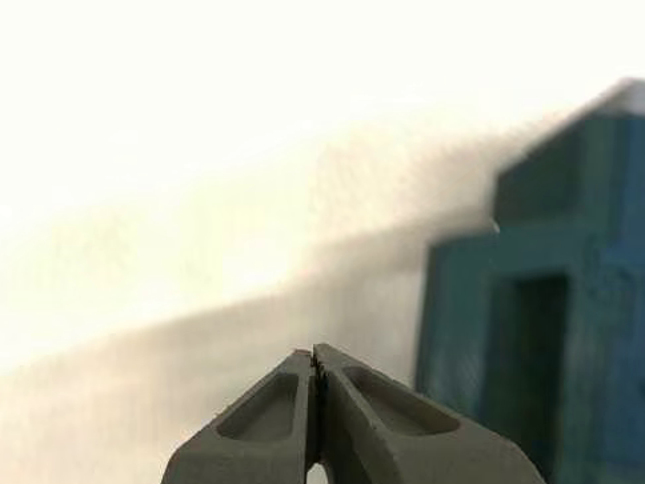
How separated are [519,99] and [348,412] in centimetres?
21.2

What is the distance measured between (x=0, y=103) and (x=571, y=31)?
0.263 meters

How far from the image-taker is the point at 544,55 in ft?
0.903

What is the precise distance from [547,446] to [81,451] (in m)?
0.185

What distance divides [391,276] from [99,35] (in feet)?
0.568

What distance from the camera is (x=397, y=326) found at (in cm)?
25.4

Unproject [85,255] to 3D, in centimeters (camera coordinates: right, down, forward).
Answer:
(-10.6, 0.6, 25.0)

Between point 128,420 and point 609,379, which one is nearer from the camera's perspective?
point 609,379

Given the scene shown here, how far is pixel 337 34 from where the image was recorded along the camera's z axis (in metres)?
0.270

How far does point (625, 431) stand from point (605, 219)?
2.44 inches

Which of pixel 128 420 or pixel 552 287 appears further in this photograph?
pixel 128 420

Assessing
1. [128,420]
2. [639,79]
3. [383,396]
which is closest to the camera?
[383,396]

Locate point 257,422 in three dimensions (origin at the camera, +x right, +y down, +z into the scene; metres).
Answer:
(-0.011, 0.030, 0.094)

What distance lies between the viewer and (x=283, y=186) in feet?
0.851

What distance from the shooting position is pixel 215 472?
0.076 meters

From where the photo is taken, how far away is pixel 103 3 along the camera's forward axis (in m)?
0.265

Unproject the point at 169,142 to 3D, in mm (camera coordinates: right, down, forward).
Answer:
(-69, -45, 259)

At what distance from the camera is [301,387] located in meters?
0.109

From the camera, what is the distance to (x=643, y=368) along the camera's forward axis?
174 millimetres

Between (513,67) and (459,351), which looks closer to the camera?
(459,351)

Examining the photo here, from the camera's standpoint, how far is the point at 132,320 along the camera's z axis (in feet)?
0.811

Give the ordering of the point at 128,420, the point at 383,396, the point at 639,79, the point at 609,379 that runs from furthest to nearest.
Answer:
the point at 639,79 → the point at 128,420 → the point at 609,379 → the point at 383,396

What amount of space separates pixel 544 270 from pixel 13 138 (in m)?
0.227
